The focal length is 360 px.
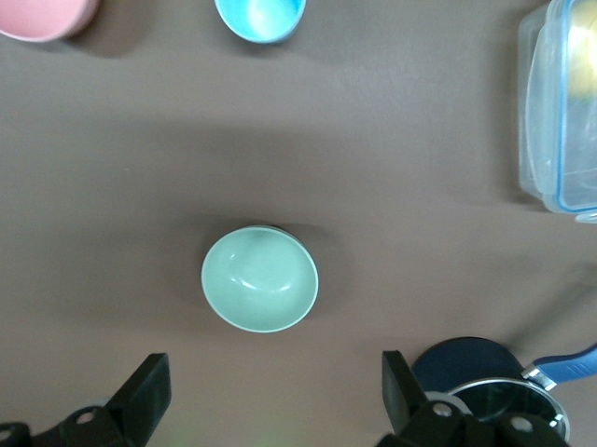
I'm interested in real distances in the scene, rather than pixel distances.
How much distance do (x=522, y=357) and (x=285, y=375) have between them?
0.327 meters

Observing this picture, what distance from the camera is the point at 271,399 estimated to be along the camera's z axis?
535 mm

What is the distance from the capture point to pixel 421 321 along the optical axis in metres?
0.476

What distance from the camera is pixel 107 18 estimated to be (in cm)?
37.8

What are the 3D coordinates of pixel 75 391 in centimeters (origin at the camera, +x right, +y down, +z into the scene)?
(-34.9, 25.8, 55.2)

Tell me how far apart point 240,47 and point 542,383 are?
19.96 inches

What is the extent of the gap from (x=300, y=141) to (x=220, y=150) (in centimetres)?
9.3

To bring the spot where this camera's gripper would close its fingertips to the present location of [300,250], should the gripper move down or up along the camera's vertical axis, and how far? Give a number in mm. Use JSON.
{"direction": "up", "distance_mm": 28}

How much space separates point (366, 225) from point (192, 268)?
9.04 inches

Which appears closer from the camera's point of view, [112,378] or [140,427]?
[140,427]

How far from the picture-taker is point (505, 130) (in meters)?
0.391

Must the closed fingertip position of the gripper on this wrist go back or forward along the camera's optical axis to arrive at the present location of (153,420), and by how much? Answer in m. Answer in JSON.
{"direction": "back", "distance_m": 0.031}

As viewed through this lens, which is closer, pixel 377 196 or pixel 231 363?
pixel 377 196

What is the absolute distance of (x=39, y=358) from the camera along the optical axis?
53.5 cm

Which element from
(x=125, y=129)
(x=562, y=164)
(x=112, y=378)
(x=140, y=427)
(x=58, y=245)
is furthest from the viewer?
(x=112, y=378)

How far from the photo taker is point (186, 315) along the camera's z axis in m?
0.495

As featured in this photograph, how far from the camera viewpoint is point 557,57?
0.295 metres

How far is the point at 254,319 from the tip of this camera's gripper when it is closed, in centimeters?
29.6

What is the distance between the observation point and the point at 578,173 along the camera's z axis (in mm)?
344

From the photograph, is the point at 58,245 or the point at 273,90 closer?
the point at 273,90

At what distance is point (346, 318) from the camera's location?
481mm

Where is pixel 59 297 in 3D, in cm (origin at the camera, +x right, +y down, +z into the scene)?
(-33.6, 10.1, 49.7)

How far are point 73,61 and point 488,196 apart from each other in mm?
492

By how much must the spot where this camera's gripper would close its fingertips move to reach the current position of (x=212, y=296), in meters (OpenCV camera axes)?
(-0.096, 0.026, 0.269)

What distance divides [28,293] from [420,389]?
568 mm

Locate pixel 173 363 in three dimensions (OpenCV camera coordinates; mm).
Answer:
(-185, 203, 524)

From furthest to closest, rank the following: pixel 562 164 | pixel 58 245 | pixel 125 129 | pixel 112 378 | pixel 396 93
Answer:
pixel 112 378 > pixel 58 245 > pixel 125 129 > pixel 396 93 > pixel 562 164
